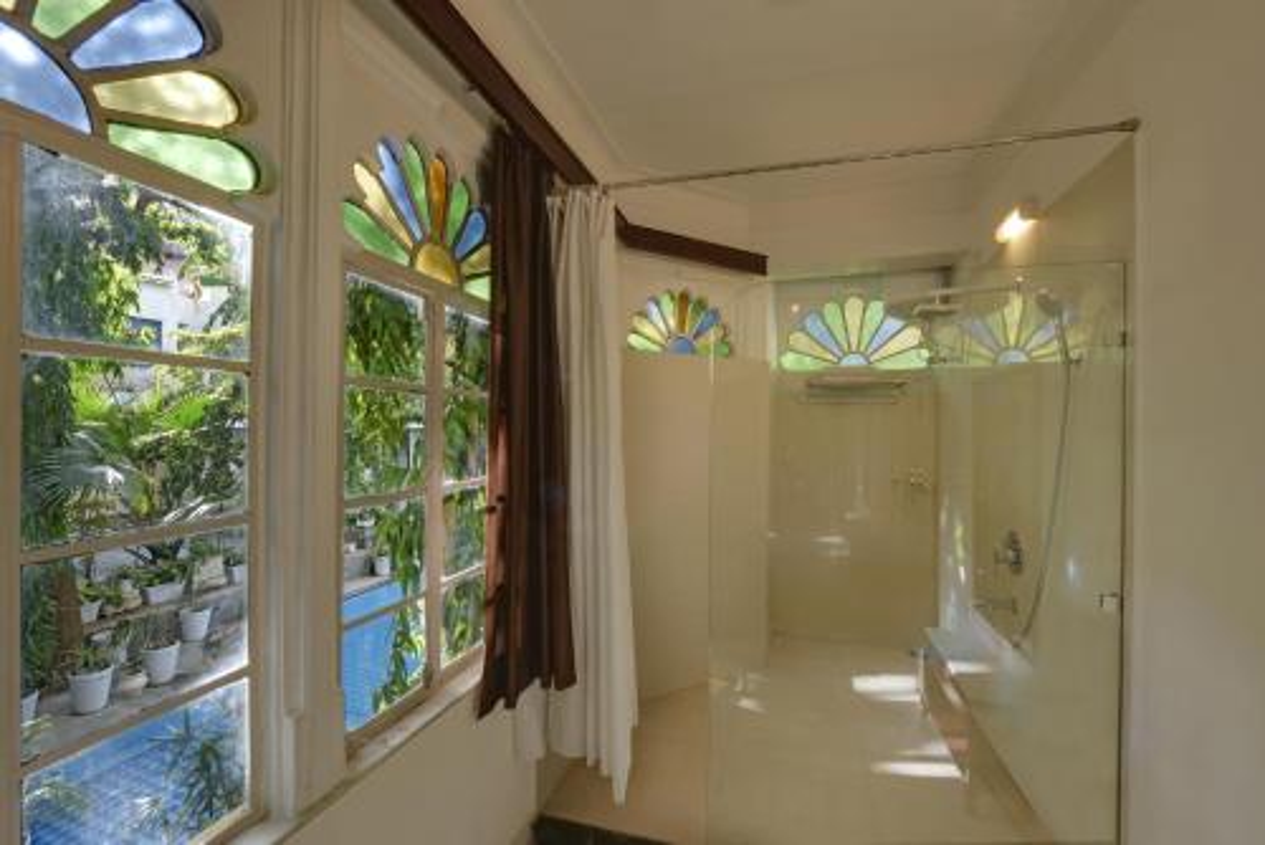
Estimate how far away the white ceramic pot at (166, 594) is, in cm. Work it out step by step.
Edges: (144, 597), (184, 588)
True size ≈ 6.6 cm
Size in pixels = sqrt((184 - 144)^2 + (597 - 588)^2) = 41 px
Focal length ≈ 520 px
Distance from the camera = focal length * true size / size in pixels = 520 * 6.6 / 41 = 83.7 cm
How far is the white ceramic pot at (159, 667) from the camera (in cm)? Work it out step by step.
Edges: (162, 646), (162, 685)
True size ≈ 6.2 cm
Size in pixels = 685 - 646 = 39 px
Distance from the camera = focal length * true size / size in pixels = 520 * 6.2 / 39 = 82.7 cm
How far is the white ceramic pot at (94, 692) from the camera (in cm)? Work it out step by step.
Edges: (92, 670), (92, 713)
True size ≈ 6.2 cm
Size in pixels = 713 - 670 = 43 px
Distance from the camera = focal length * true size / size in pixels = 520 * 6.2 / 43 = 75.0 cm
